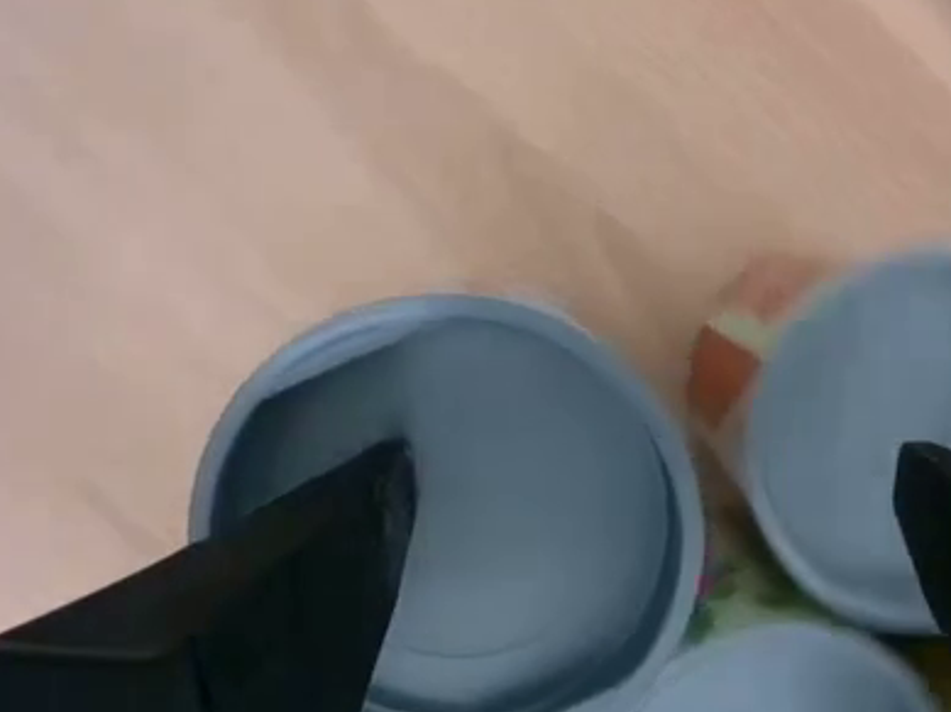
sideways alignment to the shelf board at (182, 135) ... 4 inches to the left
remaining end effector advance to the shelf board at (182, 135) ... 3 inches
